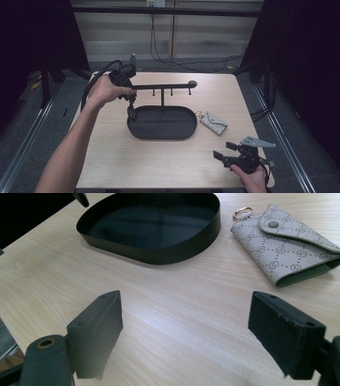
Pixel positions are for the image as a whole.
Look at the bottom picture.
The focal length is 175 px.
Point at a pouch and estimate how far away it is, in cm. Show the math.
Position in the image: (289, 247)
Opposite edges: (260, 266), (307, 227)
Apparent span = √((307 − 260)² + (266 − 227)²) = 61 px
Real span ≈ 6.3 cm
Depth = focal length × real span / apparent span = 175 × 6.3 / 61 = 18.1 cm
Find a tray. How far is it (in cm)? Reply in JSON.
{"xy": [153, 253], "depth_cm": 22.9}
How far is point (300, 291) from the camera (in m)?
0.17
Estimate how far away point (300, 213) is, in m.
0.23
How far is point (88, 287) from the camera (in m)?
0.26
